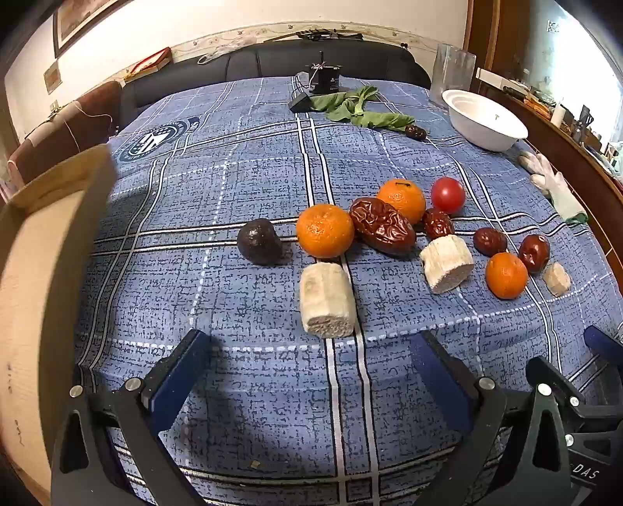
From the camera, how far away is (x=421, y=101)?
362 mm

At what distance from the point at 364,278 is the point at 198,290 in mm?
95

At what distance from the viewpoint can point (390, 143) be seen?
0.22 m

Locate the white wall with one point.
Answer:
(233, 15)

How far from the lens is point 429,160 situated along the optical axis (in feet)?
0.67

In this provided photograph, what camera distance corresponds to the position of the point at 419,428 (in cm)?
8.3

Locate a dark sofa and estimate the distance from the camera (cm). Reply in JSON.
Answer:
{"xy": [272, 62], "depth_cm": 86.7}

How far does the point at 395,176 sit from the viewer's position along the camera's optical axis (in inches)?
7.50

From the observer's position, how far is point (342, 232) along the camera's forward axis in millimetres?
127

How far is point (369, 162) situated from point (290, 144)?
0.275 ft

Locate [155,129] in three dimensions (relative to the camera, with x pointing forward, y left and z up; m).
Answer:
(0.301, 0.266, 0.229)

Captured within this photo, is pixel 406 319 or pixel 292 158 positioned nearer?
pixel 406 319

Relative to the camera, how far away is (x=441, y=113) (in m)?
0.32

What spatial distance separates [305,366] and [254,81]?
0.59 m

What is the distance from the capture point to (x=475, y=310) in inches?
4.57

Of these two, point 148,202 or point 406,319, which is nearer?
point 406,319

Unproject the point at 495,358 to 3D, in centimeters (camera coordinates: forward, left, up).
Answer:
(9.9, -10.7, -5.6)

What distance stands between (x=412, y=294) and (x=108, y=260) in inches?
8.63

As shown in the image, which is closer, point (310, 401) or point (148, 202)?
point (310, 401)
